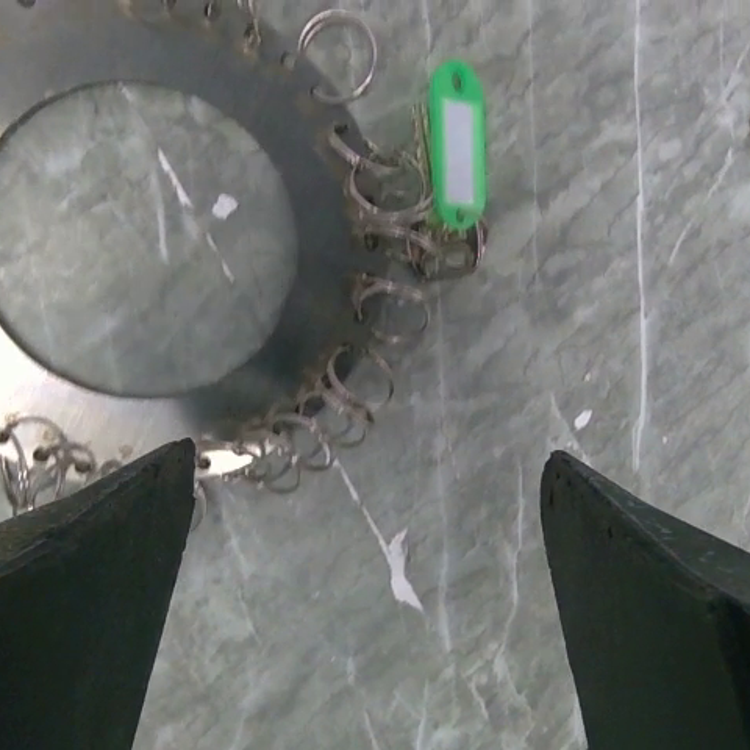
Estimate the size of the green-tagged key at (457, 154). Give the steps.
Physical size ≈ 5.0 cm
Endpoints: (454, 60), (461, 230)
Size in the image = √((461 − 454)² + (230 − 60)²) = 170 px
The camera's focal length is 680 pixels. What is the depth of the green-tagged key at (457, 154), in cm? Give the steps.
Distance = focal length × physical size ÷ size in the image = 680 × 5.0 ÷ 170 = 20.0 cm
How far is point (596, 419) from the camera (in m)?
0.247
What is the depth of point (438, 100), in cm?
19.6
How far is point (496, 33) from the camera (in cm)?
20.7
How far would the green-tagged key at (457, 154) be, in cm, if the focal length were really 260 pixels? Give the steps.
Distance = focal length × physical size ÷ size in the image = 260 × 5.0 ÷ 170 = 7.6 cm
